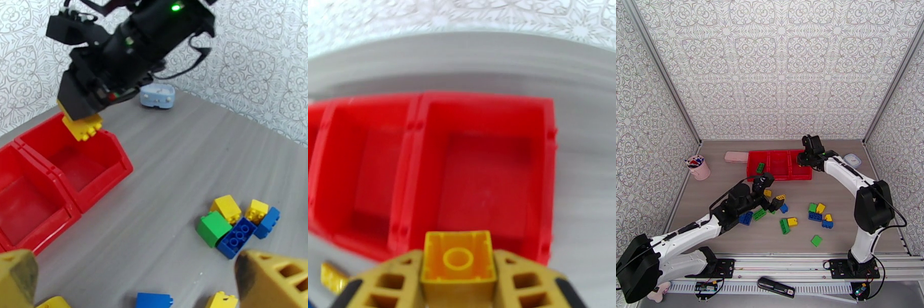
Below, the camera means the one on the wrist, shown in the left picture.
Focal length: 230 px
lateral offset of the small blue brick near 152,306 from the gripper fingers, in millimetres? 23 right
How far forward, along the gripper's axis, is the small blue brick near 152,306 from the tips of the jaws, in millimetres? 57
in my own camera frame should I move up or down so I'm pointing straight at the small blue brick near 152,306 down
